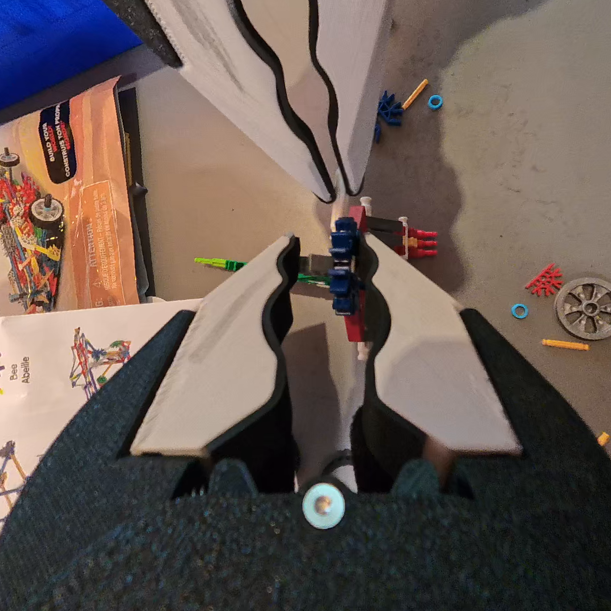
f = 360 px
Q: does the spot at pixel [535, 229] exceed 40cm in distance from the camera
1: Yes 2: No
A: 2
Q: How much further from the lens than the spot at pixel [419, 223] is the spot at pixel [47, 254]?
1: 12.4cm 2: 7.6cm 3: 32.9cm 4: 20.2cm
A: 2
Q: Looking from the camera, how much further away is the spot at pixel [482, 291] than the spot at pixel [412, 514]?
1: 33.6cm 2: 18.2cm
A: 2
Q: distance from camera to the spot at pixel [134, 283]?
1: 14.5cm 2: 55.8cm 3: 109.5cm 4: 28.5cm
A: 4
Q: The spot at pixel [5, 208] is less than 57cm from camera, true?
1: Yes 2: No
A: 1
